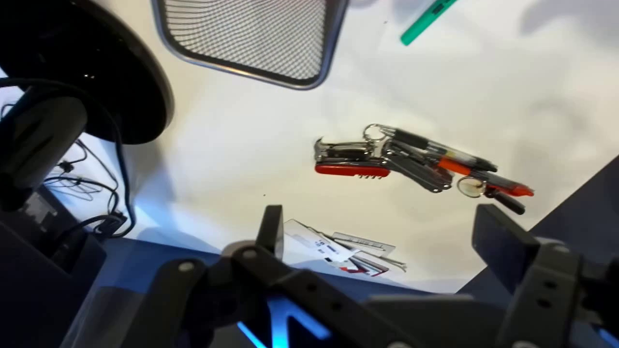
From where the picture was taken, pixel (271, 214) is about 0.15 meters away.
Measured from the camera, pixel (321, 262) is 0.69 meters away.
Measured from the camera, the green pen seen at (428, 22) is 0.27 meters away.
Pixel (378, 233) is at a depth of 0.56 meters.
